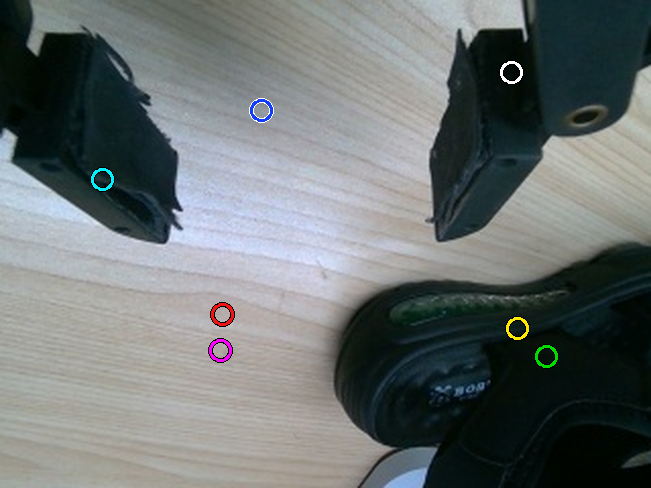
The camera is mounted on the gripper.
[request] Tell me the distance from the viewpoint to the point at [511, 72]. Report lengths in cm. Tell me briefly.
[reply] I'd say 6.7cm.
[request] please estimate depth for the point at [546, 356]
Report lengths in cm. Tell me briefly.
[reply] The point at [546, 356] sits about 15.3cm away.
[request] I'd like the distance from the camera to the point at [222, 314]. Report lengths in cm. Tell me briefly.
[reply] Maybe 17.3cm.
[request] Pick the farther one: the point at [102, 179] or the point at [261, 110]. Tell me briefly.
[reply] The point at [261, 110] is deeper.
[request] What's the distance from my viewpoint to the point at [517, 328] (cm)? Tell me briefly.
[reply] 16.6cm from the camera.
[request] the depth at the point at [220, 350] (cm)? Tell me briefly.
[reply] It's 18.2cm away.
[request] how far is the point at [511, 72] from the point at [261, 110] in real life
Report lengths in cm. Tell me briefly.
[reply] 8.5cm
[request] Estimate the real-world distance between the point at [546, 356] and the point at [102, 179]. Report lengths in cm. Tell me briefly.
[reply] They're about 14.8cm apart.
